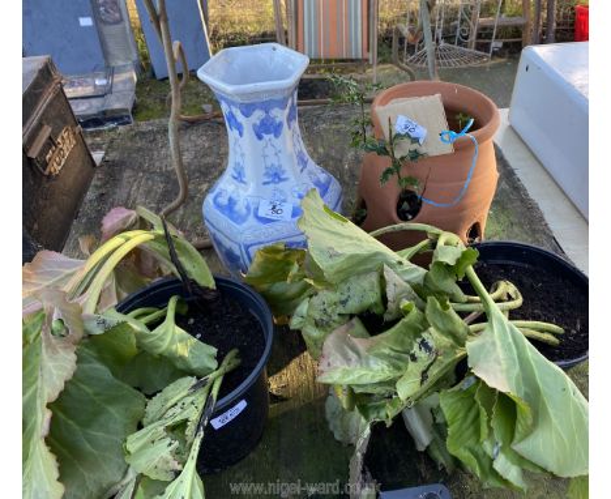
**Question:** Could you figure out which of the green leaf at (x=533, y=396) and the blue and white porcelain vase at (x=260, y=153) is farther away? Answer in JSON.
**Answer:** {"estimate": "blue and white porcelain vase"}

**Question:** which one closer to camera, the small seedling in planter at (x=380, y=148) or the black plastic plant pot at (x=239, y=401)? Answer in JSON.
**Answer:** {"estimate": "black plastic plant pot"}

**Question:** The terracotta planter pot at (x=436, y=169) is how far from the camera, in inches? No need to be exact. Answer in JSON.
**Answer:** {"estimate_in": 39}

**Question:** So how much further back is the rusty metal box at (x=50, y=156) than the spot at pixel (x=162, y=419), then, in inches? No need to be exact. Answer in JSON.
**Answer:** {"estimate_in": 20}

